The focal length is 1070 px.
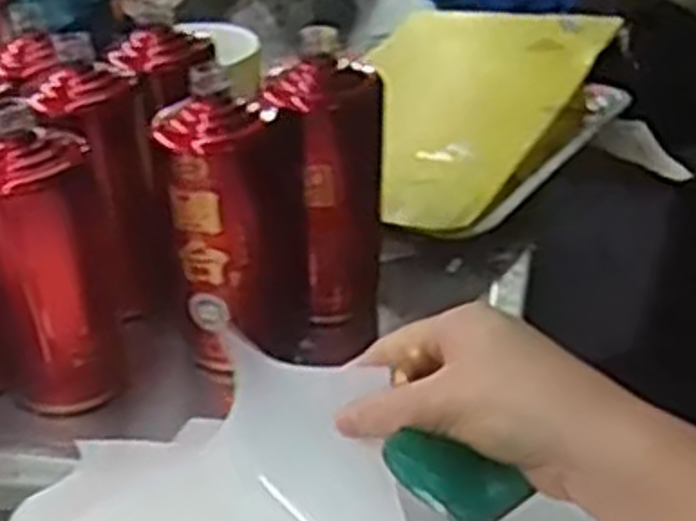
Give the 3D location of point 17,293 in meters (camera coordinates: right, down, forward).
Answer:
(-0.205, 0.020, 0.655)

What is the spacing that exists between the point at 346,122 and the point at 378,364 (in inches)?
10.15

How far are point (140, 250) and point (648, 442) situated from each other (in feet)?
1.48

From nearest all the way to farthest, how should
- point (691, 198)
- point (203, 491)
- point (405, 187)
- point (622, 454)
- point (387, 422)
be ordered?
1. point (622, 454)
2. point (387, 422)
3. point (203, 491)
4. point (405, 187)
5. point (691, 198)

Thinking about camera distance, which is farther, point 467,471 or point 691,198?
point 691,198

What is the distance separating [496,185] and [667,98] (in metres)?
0.97

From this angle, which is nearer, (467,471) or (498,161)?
(467,471)

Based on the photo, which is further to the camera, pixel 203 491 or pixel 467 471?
pixel 203 491

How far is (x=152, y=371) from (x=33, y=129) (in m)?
0.19

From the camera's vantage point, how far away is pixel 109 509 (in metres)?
0.58

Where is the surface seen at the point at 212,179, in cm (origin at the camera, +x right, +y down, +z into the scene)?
(-8.1, -4.7, 64.4)

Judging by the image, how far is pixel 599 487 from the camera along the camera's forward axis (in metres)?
0.42

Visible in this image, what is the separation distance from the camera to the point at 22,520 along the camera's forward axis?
1.940 ft

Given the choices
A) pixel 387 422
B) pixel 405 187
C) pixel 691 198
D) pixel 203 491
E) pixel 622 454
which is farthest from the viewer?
pixel 691 198

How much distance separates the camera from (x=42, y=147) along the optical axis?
627 mm

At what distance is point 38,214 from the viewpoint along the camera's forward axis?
2.066 feet

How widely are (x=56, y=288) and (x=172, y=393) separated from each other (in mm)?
106

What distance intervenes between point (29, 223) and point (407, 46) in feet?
2.04

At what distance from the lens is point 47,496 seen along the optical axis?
1.987ft

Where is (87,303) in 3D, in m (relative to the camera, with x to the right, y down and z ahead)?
(-0.165, 0.027, 0.673)

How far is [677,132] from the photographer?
5.863 ft

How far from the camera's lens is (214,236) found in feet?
2.18

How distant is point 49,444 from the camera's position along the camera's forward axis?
0.66 meters
